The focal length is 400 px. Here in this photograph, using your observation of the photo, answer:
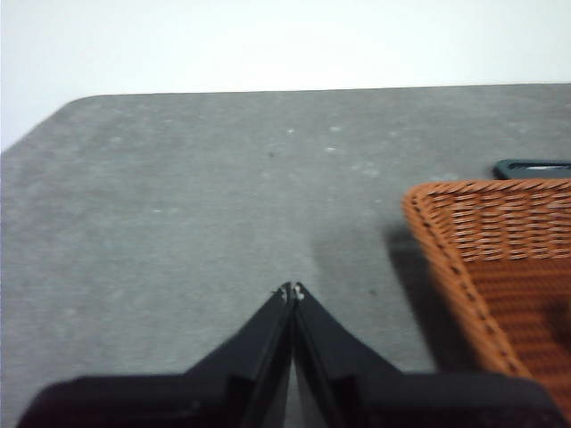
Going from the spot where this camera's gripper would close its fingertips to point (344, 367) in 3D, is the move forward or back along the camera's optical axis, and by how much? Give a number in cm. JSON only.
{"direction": "back", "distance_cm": 5.2}

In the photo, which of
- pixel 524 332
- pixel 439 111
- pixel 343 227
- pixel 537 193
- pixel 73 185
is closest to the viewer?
pixel 524 332

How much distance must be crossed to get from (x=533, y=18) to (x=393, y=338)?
713 millimetres

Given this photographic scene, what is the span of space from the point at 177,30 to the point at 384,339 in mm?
610

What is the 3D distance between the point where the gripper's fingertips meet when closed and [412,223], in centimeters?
15.7

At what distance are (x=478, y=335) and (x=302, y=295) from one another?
120mm

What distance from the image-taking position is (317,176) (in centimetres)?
46.0

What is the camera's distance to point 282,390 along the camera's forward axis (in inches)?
4.35

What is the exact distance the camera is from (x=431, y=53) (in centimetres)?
73.0

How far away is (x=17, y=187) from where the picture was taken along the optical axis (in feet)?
1.433

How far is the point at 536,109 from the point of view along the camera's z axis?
0.651 m

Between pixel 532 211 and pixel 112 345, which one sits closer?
pixel 112 345

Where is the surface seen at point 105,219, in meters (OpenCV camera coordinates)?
(-0.177, 0.005, 0.385)

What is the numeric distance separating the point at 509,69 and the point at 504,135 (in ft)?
0.931

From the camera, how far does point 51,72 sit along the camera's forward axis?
68.2cm

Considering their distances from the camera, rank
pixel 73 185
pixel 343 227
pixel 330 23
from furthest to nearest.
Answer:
1. pixel 330 23
2. pixel 73 185
3. pixel 343 227

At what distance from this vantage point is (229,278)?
1.035ft

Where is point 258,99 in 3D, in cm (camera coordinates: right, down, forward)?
(-5.9, -19.9, 69.9)

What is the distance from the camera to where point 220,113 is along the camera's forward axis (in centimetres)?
63.7

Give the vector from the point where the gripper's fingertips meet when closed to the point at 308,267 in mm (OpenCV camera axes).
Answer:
(13, 16, 194)

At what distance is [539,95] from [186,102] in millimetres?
610

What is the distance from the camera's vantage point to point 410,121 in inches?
23.83

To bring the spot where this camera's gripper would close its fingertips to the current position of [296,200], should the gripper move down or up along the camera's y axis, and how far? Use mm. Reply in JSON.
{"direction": "up", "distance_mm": 42}

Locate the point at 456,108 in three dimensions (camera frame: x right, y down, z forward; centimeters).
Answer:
(26.4, -17.2, 65.6)

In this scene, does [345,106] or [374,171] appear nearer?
[374,171]

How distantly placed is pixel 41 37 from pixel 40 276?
0.516 meters

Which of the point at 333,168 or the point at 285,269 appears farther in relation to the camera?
the point at 333,168
